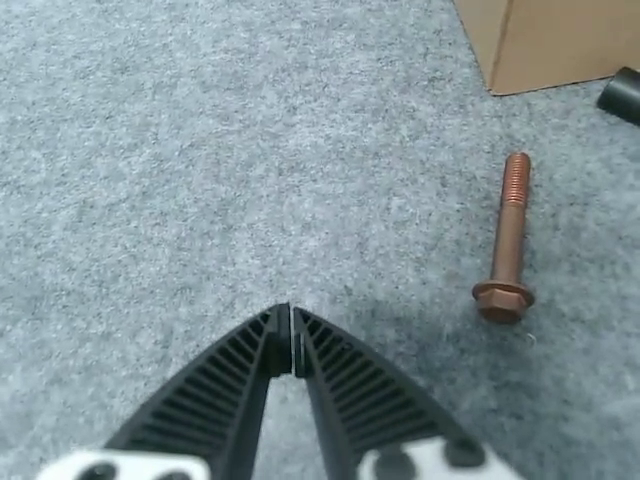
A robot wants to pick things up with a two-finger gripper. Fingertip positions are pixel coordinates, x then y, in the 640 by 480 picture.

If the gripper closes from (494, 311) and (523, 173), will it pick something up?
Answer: No

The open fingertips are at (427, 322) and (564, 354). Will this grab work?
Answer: No

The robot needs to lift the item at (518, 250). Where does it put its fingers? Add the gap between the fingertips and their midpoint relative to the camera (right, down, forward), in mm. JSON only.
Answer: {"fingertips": [[463, 227], [554, 237]], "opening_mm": 34, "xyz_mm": [75, -3, 180]}

